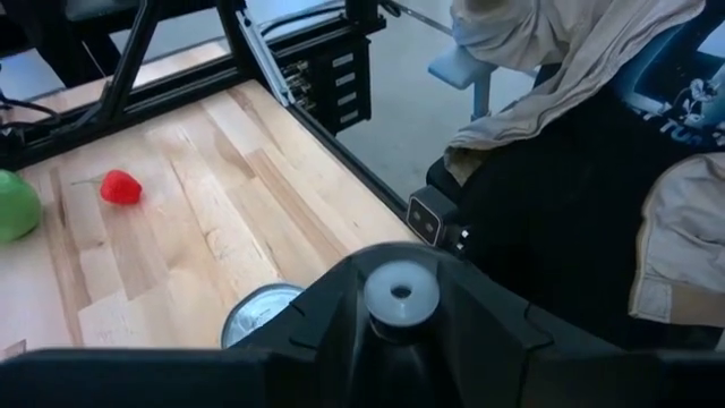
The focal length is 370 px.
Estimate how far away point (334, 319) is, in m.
0.069
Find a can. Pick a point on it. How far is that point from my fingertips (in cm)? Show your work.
Where the fingertips would meet: pixel (399, 271), depth ≈ 11.0 cm
Can: pixel (261, 306), depth ≈ 31.5 cm
Forward = object depth - fingertip depth = 31.5 - 11.0 = 20.5 cm
Right of the fingertips ≈ -10.0 cm
Down from the fingertips ≈ 6.6 cm
Total distance = sqrt(forward^2 + right^2 + down^2) = sqrt(20.5^2 + (-10.0)^2 + 6.6^2) = 23.7 cm
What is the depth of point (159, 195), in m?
0.448
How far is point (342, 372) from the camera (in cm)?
7.9
